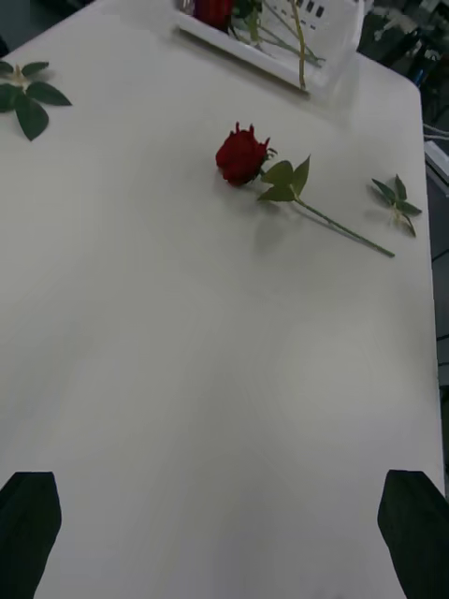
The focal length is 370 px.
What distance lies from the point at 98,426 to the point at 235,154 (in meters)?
0.384

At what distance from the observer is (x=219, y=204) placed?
51.0cm

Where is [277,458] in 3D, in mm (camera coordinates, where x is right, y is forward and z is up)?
(54, 357, -155)

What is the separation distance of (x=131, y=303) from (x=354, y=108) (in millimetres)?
689

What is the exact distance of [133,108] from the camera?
55.9 centimetres

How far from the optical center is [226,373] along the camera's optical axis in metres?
0.386

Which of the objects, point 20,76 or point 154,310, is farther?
point 20,76

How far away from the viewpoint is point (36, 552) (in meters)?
0.091

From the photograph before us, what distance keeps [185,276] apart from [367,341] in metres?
0.244

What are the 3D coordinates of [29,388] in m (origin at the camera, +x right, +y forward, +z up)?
(-0.170, 0.322, -0.079)

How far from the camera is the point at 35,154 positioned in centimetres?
45.5

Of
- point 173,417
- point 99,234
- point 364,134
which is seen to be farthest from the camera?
point 364,134

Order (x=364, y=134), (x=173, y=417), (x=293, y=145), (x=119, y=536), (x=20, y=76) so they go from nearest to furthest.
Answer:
(x=119, y=536) < (x=173, y=417) < (x=20, y=76) < (x=293, y=145) < (x=364, y=134)

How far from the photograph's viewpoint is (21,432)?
0.995ft

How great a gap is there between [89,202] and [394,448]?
0.453 metres

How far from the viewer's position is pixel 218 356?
1.292 feet

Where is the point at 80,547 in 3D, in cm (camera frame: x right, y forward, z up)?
(-10.8, 27.8, -19.0)

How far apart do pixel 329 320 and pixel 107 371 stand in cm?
27.5

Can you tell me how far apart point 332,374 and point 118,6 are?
779 millimetres

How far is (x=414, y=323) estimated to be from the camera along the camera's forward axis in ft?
1.677

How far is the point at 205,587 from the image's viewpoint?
0.289 meters

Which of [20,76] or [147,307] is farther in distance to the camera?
[20,76]

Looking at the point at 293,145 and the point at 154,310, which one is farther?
the point at 293,145
